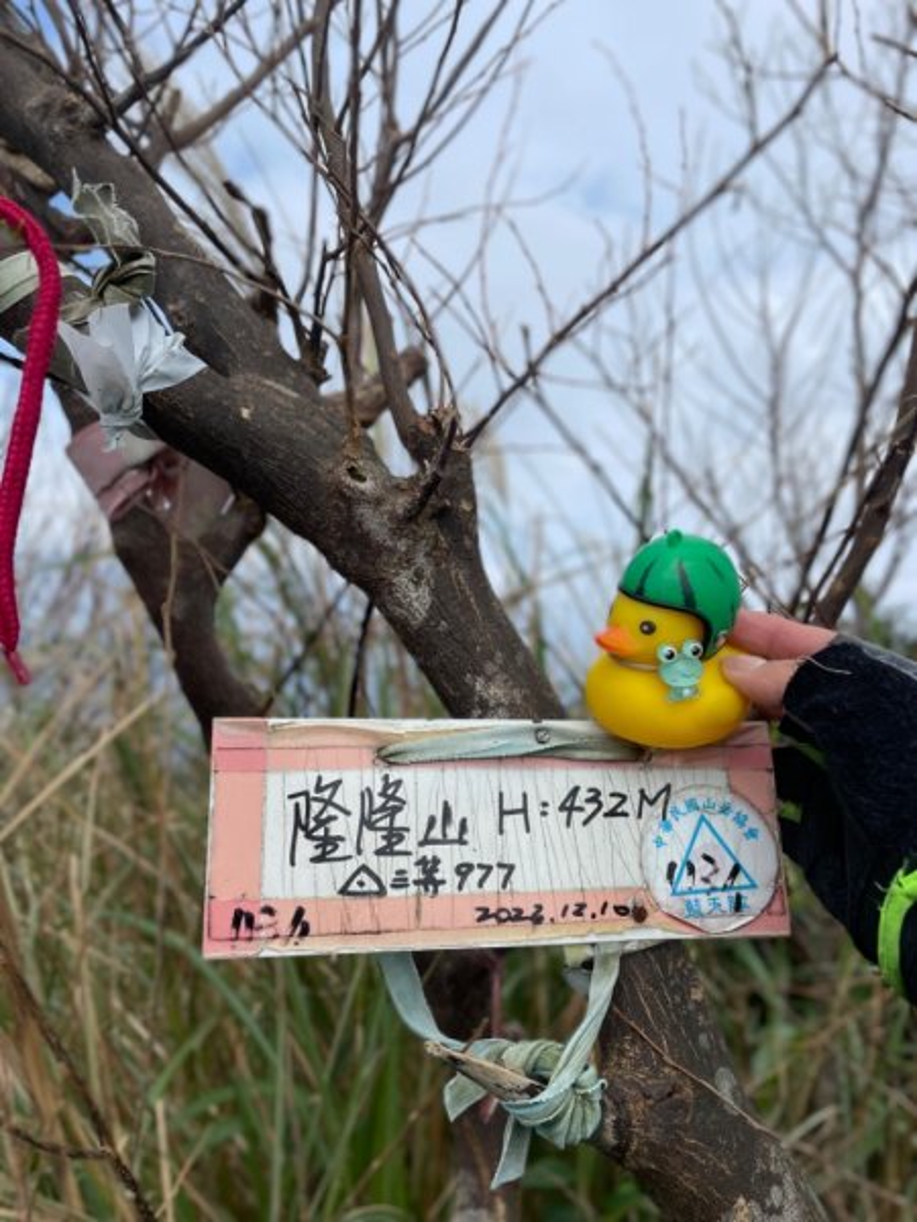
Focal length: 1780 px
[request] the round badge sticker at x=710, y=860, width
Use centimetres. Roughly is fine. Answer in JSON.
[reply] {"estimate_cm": 6}
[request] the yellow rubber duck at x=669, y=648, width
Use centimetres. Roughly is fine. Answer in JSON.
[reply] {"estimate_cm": 6}
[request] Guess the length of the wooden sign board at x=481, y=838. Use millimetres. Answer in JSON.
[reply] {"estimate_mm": 232}
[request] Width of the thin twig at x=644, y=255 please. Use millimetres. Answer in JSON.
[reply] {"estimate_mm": 5}
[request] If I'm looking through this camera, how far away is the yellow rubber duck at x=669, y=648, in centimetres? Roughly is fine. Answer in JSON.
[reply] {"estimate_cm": 72}
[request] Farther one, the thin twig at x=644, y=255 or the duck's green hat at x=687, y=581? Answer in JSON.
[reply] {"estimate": "thin twig"}
